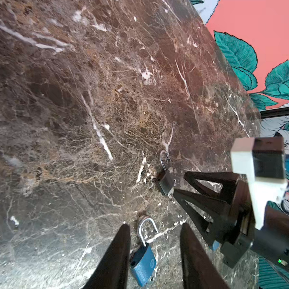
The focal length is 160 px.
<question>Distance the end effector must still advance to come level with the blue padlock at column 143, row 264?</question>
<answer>0.068 meters</answer>
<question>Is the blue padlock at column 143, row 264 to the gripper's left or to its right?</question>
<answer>left</answer>
